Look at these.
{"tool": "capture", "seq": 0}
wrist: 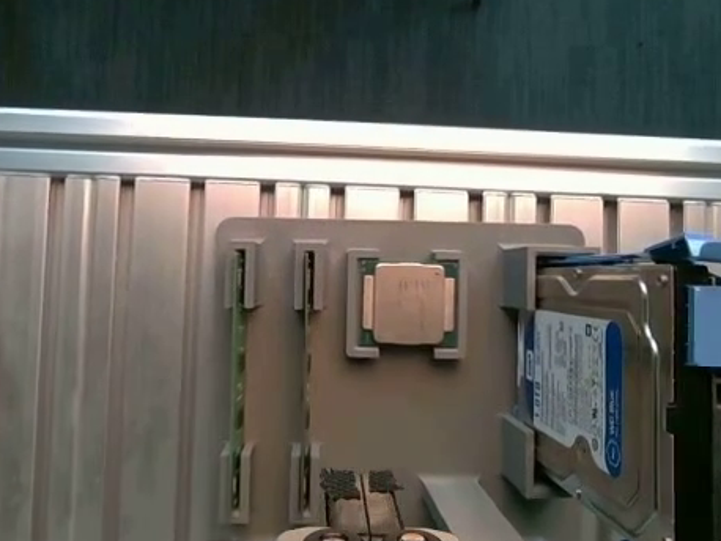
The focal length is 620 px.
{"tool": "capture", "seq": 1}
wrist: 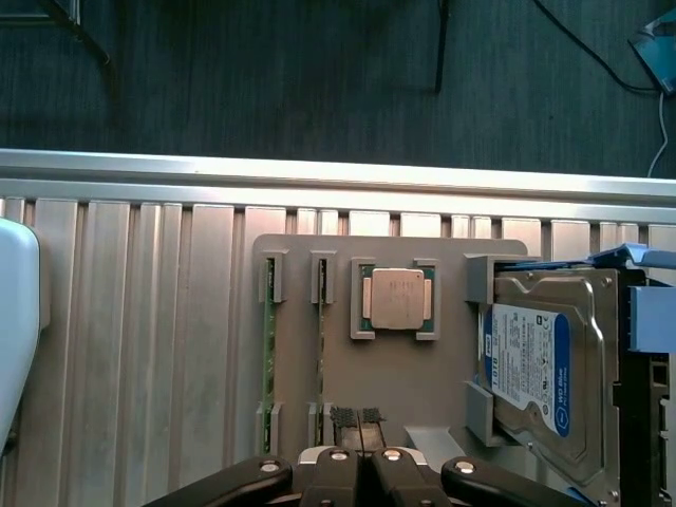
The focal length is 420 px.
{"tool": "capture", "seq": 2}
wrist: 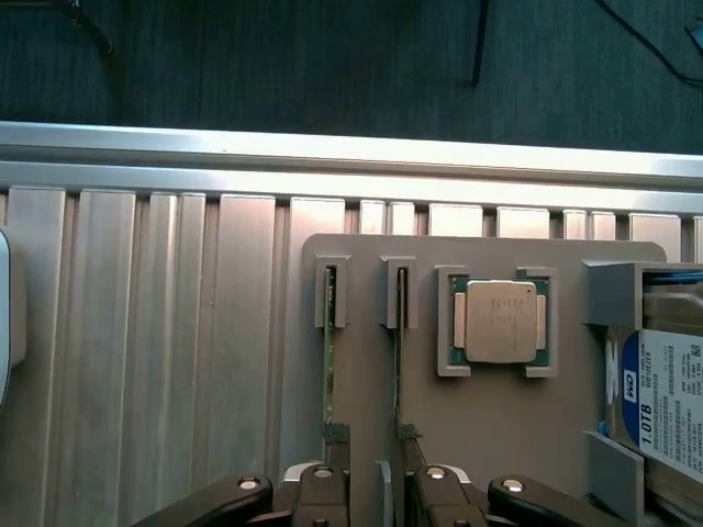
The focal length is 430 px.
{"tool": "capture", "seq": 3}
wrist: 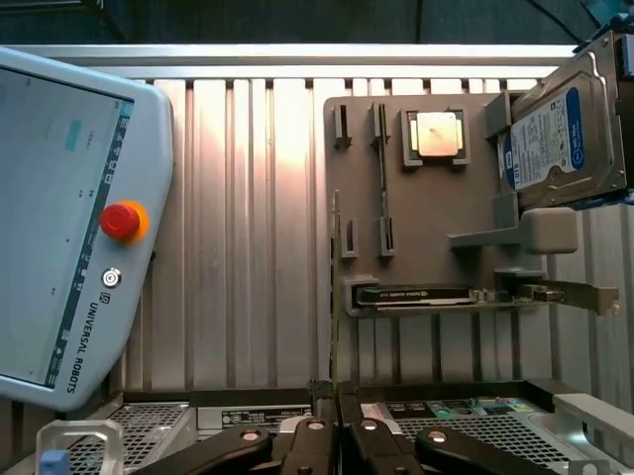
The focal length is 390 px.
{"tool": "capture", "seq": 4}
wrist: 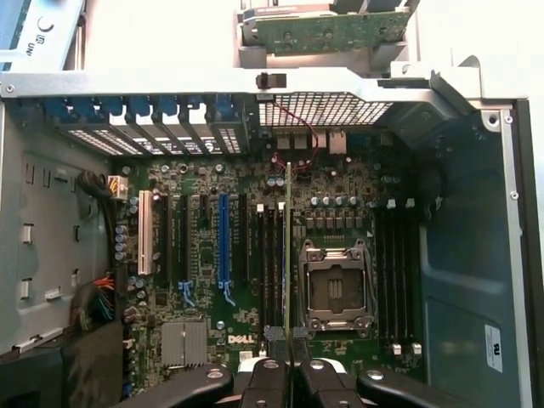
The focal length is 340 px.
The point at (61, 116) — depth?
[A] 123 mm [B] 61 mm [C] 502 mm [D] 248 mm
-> [D] 248 mm
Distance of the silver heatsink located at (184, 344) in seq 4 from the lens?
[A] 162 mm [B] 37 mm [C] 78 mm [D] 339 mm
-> [D] 339 mm
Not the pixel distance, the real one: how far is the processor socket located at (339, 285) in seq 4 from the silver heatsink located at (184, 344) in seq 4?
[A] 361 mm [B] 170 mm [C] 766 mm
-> [B] 170 mm
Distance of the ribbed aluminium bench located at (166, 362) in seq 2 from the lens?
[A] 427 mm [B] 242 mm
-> [B] 242 mm
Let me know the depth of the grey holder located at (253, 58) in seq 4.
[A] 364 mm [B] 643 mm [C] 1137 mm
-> [A] 364 mm
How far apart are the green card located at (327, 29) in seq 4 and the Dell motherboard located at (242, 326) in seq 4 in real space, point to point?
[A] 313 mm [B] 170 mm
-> [A] 313 mm
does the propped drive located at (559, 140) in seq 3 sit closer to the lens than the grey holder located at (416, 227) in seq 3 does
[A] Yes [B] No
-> [A] Yes
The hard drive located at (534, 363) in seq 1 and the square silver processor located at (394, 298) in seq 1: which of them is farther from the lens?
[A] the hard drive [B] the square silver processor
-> [B] the square silver processor
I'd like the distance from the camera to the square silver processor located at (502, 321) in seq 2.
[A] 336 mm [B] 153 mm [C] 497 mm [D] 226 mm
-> [D] 226 mm
